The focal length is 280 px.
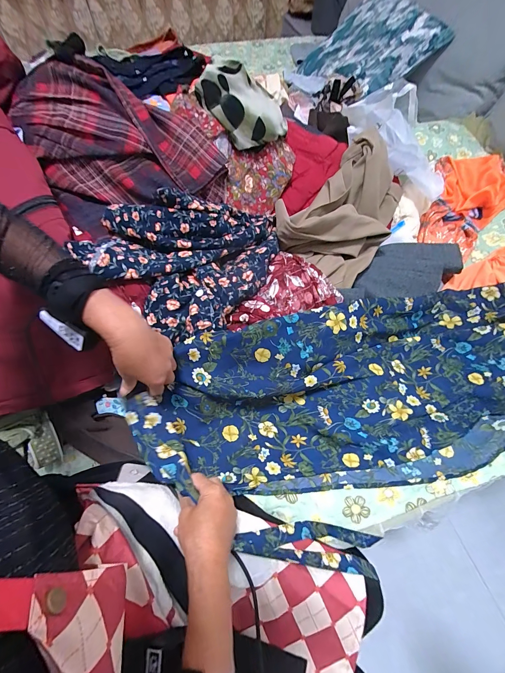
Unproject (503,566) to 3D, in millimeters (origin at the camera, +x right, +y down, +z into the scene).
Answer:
(733, 670, 814)

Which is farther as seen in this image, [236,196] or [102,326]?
[236,196]

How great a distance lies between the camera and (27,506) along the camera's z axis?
0.647 feet

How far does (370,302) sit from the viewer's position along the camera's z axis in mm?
556

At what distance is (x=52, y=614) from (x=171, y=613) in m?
0.205

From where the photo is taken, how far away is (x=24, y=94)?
19.03 inches

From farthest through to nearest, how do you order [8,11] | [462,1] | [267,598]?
[8,11]
[462,1]
[267,598]

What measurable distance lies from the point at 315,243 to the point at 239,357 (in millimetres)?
286

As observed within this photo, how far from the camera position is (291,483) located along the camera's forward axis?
49.0cm

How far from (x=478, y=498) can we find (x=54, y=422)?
119.1 centimetres

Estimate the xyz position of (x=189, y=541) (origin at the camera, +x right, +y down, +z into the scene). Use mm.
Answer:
(-66, 214, 292)

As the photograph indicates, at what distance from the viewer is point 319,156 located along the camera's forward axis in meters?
0.674

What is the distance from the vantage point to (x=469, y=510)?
86.0 centimetres

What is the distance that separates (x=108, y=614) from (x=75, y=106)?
71.2 centimetres

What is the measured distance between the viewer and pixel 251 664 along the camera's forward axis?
1.163 feet

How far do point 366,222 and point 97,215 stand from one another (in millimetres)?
504

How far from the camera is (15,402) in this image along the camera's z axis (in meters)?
0.432

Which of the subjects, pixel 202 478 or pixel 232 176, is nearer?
pixel 202 478

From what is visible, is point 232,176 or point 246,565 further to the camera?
point 232,176

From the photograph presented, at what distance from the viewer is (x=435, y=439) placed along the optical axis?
1.708 ft

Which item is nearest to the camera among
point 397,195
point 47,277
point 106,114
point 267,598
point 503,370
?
point 47,277

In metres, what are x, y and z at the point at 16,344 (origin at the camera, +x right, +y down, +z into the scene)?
(-0.353, 0.012, 0.419)

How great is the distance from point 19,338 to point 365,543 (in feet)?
2.099
